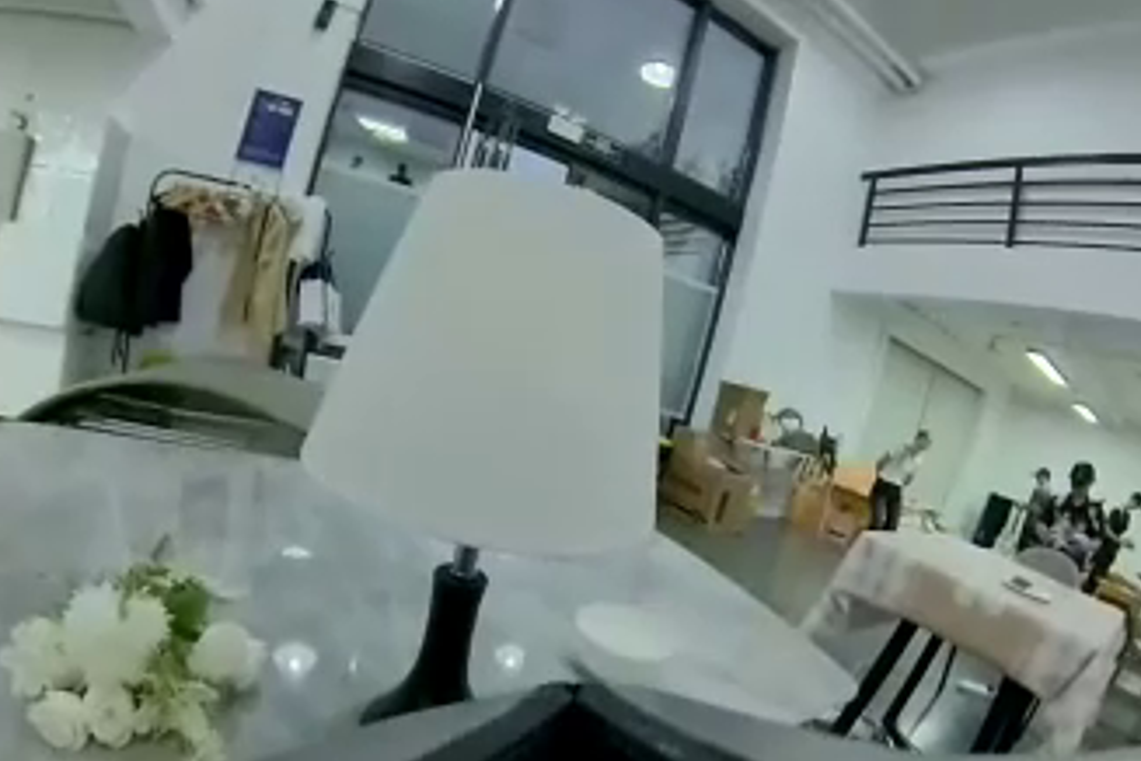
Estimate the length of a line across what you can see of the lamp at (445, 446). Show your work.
Real span ≈ 18.6 cm
Edges: (309, 440), (654, 457)
Apparent span = √((654 - 309)² + (457 - 440)²) = 345 px
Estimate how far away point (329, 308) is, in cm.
285.2
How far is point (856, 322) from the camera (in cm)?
479.6
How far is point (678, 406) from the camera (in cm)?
467.5
